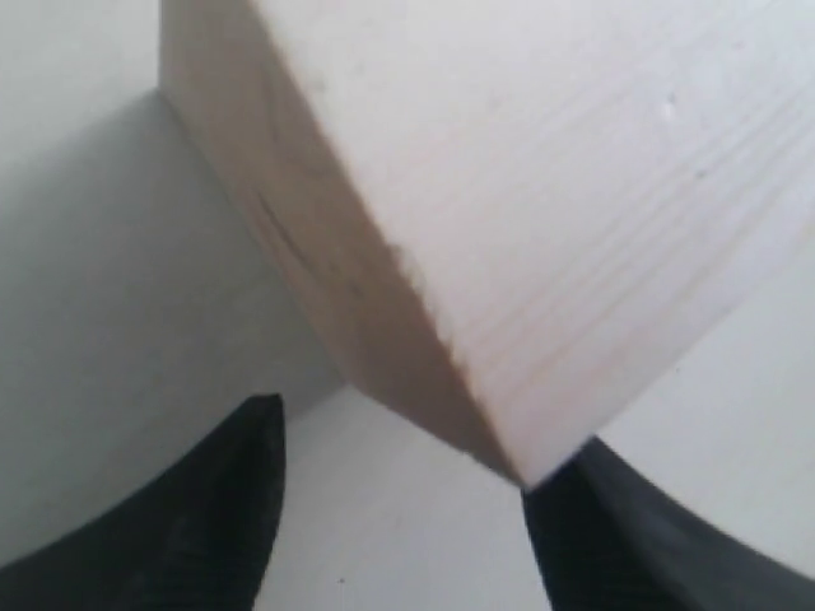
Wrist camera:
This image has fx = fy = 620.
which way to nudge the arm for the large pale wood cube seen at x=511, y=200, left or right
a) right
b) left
a)
